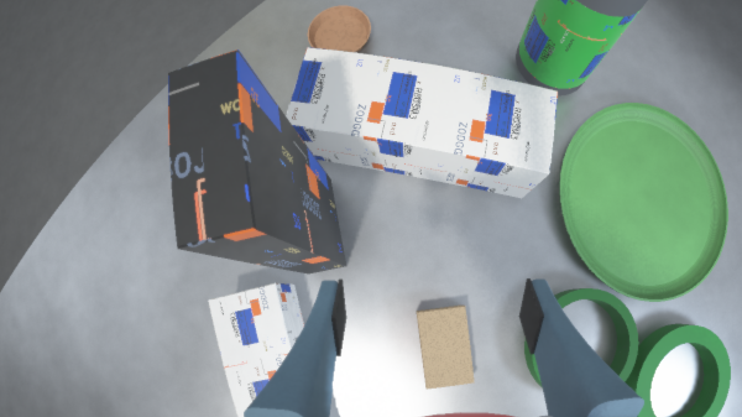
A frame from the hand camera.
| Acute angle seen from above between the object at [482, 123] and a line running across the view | 12 deg |
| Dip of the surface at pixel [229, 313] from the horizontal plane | 0 deg |
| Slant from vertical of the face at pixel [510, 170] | 2 deg |
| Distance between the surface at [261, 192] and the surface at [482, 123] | 171 mm |
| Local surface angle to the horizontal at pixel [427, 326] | 0 deg |
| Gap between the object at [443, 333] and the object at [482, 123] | 94 mm |
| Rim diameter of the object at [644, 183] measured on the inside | 174 mm |
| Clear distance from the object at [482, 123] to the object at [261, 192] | 15 mm |
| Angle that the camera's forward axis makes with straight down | 12 deg |
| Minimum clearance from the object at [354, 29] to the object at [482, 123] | 30 mm |
